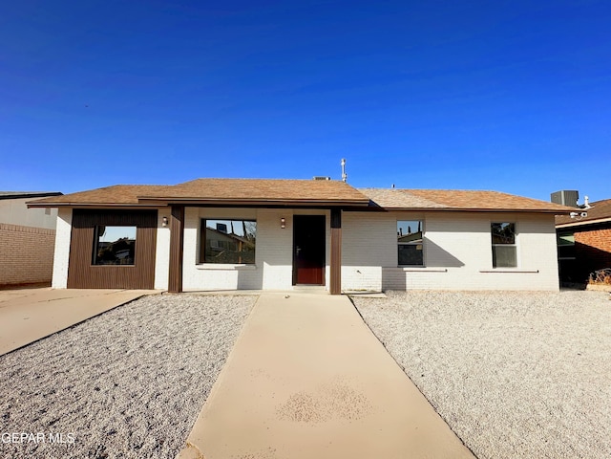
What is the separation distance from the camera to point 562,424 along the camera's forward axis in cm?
269

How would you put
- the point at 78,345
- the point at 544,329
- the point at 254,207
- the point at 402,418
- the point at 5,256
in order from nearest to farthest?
the point at 402,418, the point at 78,345, the point at 544,329, the point at 254,207, the point at 5,256

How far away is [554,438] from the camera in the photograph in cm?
248

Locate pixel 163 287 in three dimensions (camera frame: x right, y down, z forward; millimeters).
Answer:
(-4484, 1827, 9508)

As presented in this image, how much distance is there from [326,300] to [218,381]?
452 cm

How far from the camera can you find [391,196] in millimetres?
11109

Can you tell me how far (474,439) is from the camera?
2461 mm

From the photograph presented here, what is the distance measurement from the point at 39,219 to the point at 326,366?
59.3ft

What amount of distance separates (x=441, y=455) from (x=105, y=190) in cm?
1249

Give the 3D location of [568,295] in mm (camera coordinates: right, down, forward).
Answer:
(8291, 2062, 9477)

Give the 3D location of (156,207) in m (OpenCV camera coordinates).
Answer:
(-4.76, -0.68, 9.58)

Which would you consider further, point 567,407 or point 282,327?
point 282,327

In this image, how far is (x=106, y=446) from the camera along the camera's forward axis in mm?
2305

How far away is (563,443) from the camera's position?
2.43m

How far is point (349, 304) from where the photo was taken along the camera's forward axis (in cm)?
727

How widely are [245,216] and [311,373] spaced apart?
259 inches

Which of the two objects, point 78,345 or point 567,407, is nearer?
point 567,407

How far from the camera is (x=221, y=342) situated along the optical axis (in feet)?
15.4

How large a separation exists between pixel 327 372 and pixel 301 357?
0.58 m

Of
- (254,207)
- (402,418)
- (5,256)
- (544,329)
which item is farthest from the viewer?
(5,256)

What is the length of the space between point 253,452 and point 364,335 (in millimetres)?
3172

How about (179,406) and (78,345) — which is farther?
(78,345)

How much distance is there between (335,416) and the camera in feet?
8.96
